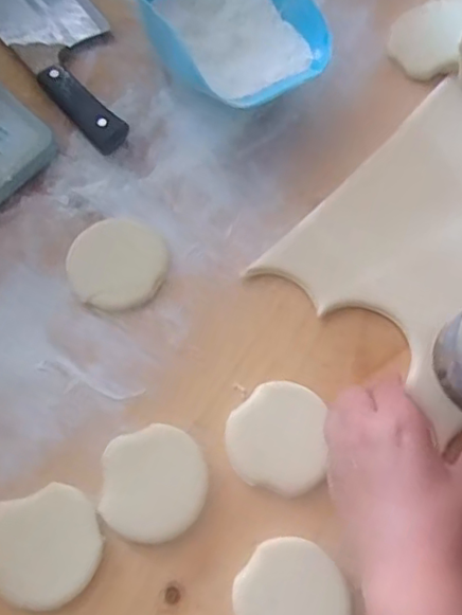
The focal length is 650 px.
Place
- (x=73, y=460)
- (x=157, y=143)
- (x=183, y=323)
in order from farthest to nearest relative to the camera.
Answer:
(x=157, y=143), (x=183, y=323), (x=73, y=460)

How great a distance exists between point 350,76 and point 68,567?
45.2 centimetres

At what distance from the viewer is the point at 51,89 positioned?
0.530 metres

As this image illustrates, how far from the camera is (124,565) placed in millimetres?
410

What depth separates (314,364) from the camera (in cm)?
47.0

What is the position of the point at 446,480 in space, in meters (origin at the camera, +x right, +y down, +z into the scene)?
(0.119, 0.095, 0.364)

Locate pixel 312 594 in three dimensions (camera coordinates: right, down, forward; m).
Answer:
(0.049, 0.174, 0.403)

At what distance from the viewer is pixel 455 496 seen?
35.8cm

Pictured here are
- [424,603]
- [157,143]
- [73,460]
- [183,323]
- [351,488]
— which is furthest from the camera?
[157,143]

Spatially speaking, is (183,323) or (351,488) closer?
(351,488)

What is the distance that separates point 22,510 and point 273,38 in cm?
41.3

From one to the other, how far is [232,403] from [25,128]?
0.269m

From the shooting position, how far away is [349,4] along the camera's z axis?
0.597m

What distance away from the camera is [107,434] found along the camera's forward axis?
43.7 centimetres

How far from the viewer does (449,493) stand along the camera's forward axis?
0.359 metres

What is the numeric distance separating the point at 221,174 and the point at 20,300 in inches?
7.37

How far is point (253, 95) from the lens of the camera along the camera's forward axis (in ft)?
1.598

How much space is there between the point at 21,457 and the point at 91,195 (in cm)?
20.6

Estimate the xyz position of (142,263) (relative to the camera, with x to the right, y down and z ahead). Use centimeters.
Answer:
(-6.7, -3.4, 48.4)

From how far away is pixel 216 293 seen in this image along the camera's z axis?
1.586ft

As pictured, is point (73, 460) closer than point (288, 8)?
Yes

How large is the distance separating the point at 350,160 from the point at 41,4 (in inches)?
12.46

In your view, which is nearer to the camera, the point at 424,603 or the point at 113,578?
the point at 424,603
